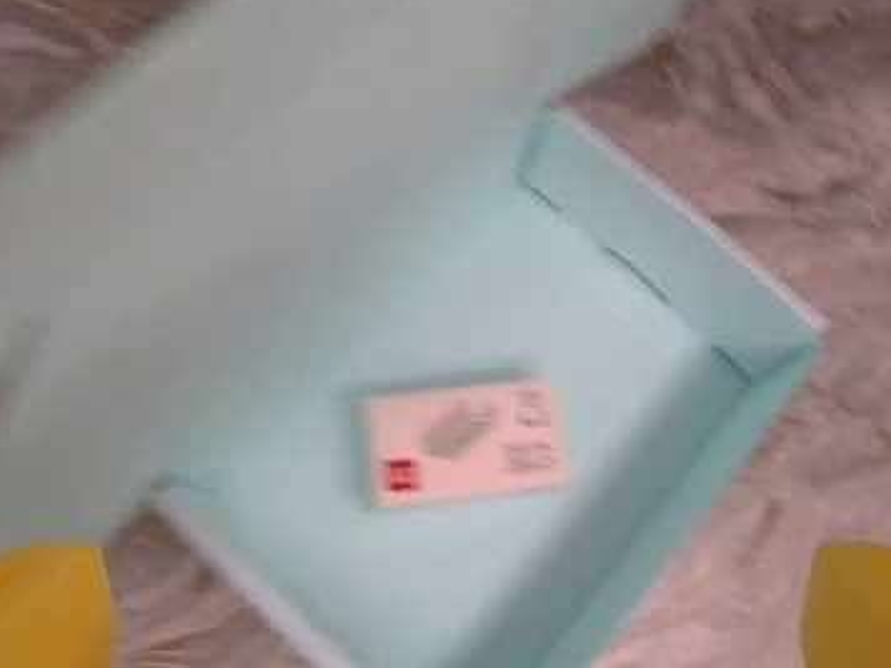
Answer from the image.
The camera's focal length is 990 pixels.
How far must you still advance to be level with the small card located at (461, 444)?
5.9 in

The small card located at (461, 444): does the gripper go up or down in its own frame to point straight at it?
down

